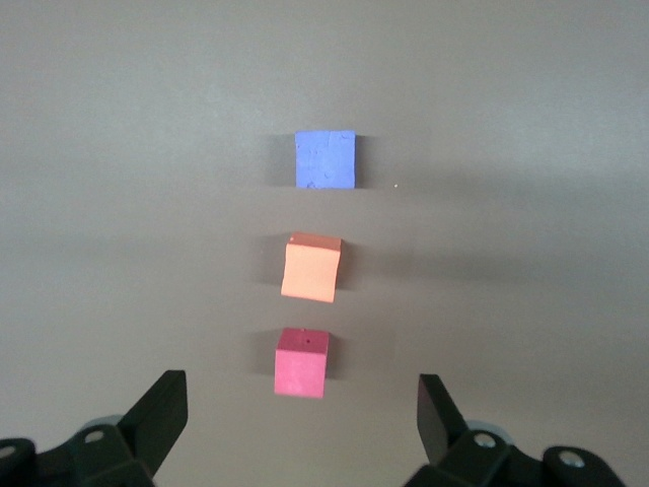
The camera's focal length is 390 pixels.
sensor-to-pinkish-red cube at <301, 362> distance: 46.5 cm
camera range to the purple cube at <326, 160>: 40.9 cm
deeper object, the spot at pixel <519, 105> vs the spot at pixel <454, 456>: The spot at pixel <519, 105>
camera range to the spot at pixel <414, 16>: 42.4 cm
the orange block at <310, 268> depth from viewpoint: 43.3 cm
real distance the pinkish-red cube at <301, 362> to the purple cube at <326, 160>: 23.5 cm
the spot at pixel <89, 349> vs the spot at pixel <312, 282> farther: The spot at pixel <89, 349>
